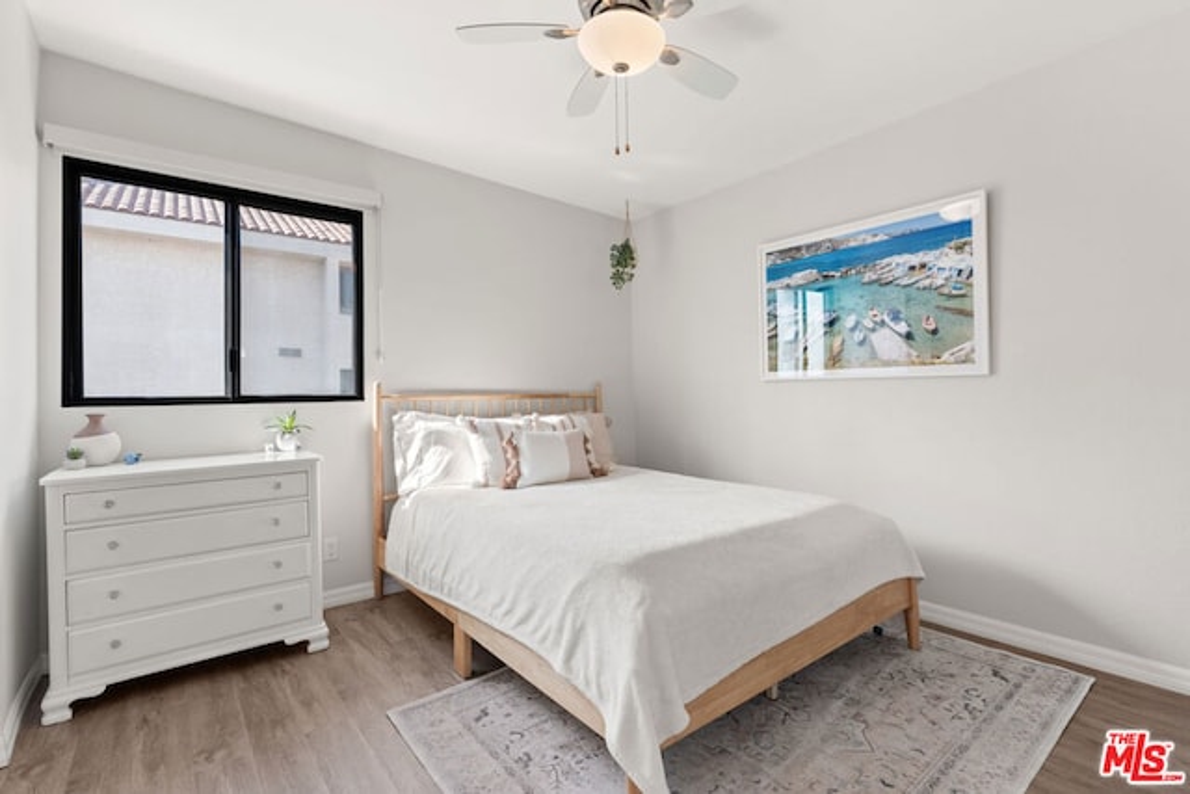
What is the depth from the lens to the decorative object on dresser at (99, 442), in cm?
224.8
